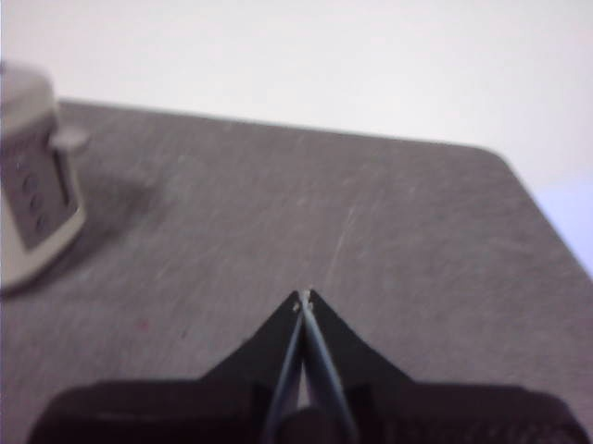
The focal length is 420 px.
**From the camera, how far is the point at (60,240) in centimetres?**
40.6 cm

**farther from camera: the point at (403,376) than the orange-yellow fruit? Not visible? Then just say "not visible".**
not visible

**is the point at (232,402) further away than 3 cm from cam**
yes

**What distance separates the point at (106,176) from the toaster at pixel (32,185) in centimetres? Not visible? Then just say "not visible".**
22.2 cm

